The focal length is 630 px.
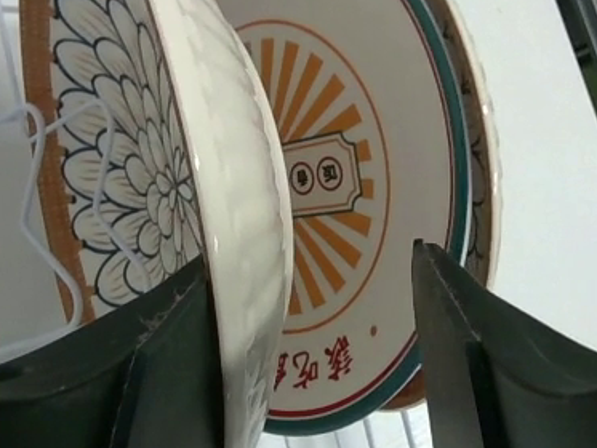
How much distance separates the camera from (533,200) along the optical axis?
508 mm

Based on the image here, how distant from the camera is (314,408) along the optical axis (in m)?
0.225

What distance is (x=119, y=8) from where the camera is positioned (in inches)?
7.67

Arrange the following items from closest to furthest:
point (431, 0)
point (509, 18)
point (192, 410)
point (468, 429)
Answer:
1. point (468, 429)
2. point (192, 410)
3. point (431, 0)
4. point (509, 18)

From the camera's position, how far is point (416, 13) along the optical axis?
180mm

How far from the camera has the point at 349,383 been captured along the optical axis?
0.709ft

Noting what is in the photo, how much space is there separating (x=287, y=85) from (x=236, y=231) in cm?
12.4

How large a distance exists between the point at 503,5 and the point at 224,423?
0.522 m

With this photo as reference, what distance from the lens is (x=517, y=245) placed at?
48.4cm

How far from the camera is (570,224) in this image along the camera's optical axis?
1.737 feet

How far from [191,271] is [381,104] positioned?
101mm

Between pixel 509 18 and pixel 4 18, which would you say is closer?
pixel 4 18

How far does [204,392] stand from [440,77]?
0.111 meters

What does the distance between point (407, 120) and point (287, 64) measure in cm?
5.7

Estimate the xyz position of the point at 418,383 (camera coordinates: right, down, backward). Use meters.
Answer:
(0.039, 0.051, -0.204)

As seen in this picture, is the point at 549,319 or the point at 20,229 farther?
the point at 549,319

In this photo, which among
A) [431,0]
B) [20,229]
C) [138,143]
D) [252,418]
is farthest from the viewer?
[20,229]

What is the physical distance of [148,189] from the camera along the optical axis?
9.16 inches

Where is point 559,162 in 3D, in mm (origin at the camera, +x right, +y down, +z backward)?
(233, -55, -540)

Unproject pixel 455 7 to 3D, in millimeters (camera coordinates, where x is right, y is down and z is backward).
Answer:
(44, -61, -171)

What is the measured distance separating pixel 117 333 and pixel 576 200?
52.7 centimetres

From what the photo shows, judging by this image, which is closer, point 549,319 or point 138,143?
point 138,143

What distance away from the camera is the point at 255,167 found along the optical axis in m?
0.127
